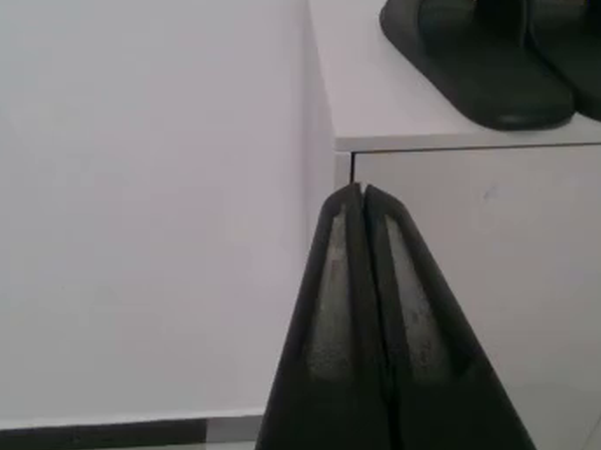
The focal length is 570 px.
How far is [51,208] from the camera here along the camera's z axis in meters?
0.502

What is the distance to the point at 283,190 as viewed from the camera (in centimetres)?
50.5

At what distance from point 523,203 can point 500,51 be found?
7.7 cm

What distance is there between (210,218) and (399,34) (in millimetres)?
278

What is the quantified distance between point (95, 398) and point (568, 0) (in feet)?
2.049

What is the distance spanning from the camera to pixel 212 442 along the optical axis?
2.405 ft

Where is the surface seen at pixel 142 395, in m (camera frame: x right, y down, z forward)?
(-0.186, 0.201, 0.677)

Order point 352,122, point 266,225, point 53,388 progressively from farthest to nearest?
point 53,388
point 266,225
point 352,122

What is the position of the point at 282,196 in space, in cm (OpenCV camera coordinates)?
(-1.6, -2.6, 50.8)

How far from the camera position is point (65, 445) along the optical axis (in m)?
0.717

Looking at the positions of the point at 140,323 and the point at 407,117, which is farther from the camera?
the point at 140,323

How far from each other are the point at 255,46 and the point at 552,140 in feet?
0.826

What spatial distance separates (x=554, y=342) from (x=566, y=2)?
0.201 m

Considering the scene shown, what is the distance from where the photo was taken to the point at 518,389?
0.362 meters

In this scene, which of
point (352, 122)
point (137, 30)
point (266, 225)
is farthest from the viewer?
point (266, 225)

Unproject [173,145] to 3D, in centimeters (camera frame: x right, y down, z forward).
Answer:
(-10.4, -6.5, 47.2)

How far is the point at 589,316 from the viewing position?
32.2 cm

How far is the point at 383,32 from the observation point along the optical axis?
317mm

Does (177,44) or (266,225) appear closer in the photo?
(177,44)

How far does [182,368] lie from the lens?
0.652 m

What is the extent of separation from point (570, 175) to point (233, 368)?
0.488 m

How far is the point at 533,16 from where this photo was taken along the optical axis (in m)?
0.311

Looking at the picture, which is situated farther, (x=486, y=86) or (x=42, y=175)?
(x=42, y=175)
